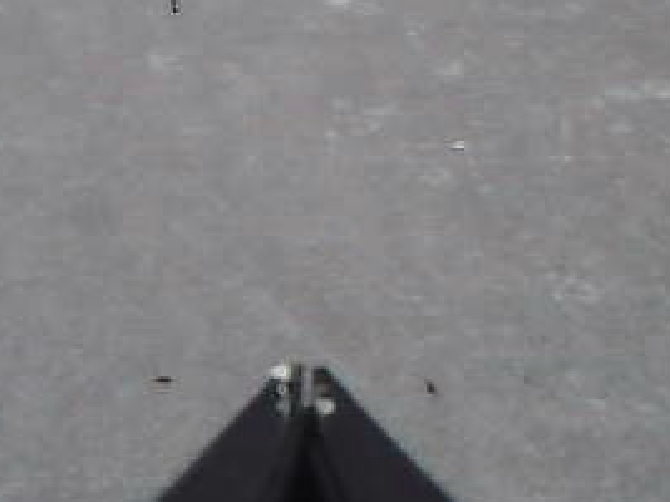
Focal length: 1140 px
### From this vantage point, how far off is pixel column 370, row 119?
Pixel column 370, row 119 sits about 43.9 cm away.

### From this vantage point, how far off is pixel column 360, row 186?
Pixel column 360, row 186 sits about 39.9 cm away.

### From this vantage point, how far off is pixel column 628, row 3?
Pixel column 628, row 3 sits about 55.0 cm away.

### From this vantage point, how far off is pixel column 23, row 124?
Pixel column 23, row 124 sits about 41.6 cm away.

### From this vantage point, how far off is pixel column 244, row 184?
Pixel column 244, row 184 sits about 39.5 cm away.

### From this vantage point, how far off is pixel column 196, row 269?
Pixel column 196, row 269 sits about 35.4 cm away.

